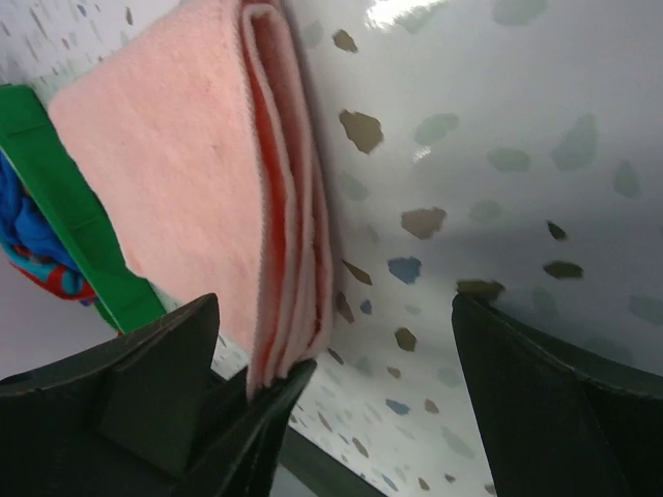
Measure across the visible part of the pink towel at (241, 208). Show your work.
True span: about 16.7 cm
Endpoints: (148, 30), (317, 352)
Span in pixels = sqrt((317 - 148)^2 + (352 - 30)^2) = 364 px
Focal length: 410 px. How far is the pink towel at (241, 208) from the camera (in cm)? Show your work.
Distance = focal length * true span / span in pixels = 410 * 16.7 / 364 = 18.8 cm
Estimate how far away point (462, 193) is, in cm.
12.5
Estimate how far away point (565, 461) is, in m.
0.077
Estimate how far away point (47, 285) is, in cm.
54.7
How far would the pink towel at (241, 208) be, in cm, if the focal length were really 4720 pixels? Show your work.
Distance = focal length * true span / span in pixels = 4720 * 16.7 / 364 = 216.5 cm
